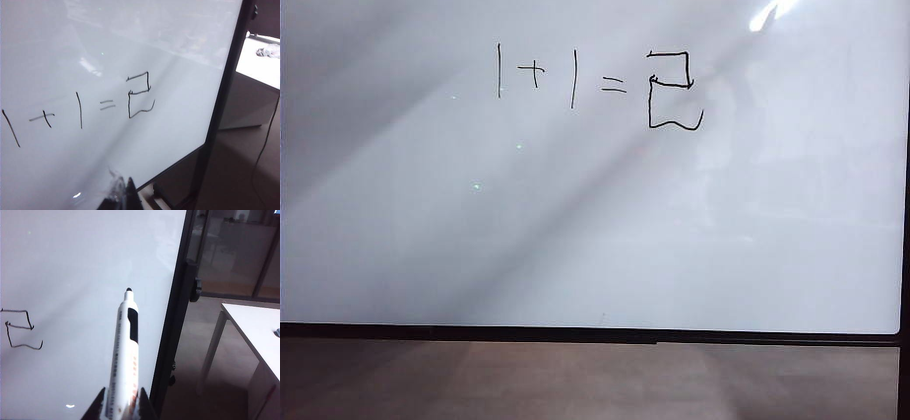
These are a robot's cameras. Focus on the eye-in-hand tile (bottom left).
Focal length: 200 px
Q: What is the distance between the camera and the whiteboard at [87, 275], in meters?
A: 0.375
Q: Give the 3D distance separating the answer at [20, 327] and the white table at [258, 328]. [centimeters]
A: 107.7
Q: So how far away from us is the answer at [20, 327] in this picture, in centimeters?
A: 41.7
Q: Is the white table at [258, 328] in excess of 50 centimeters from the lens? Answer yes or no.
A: Yes.
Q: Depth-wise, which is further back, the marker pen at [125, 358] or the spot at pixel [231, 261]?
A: spot at pixel [231, 261]
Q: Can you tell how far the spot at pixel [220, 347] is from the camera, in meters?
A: 2.135
